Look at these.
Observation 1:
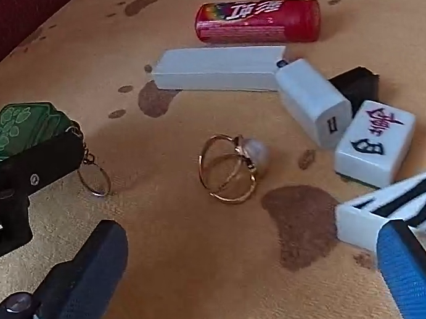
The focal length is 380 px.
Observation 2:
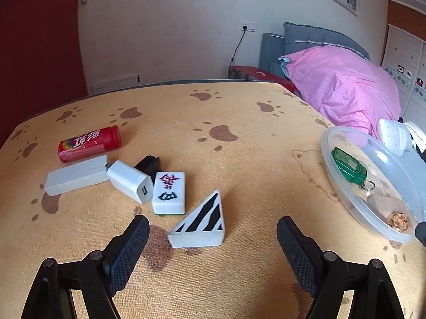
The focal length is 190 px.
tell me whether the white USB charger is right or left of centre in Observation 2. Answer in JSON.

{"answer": "left"}

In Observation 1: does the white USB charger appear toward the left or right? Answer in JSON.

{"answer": "right"}

